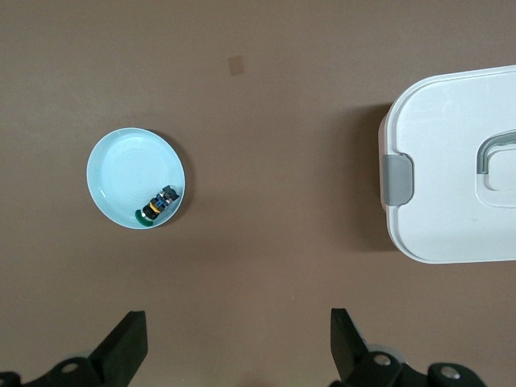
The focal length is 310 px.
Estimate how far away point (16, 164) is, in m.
0.60
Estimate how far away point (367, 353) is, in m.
0.11
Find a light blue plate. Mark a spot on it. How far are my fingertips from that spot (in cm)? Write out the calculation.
Where the fingertips would meet: at (240, 315), depth ~ 16.4 cm
Light blue plate: at (133, 163), depth ~ 57.2 cm
Forward = object depth - fingertip depth = 57.2 - 16.4 = 40.8 cm
Right of the fingertips ~ -22.3 cm
Down from the fingertips ~ -12.4 cm
Straight-line distance = sqrt(forward**2 + right**2 + down**2) = sqrt(40.8**2 + (-22.3)**2 + (-12.4)**2) = 48.1 cm
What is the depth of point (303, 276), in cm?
58.9
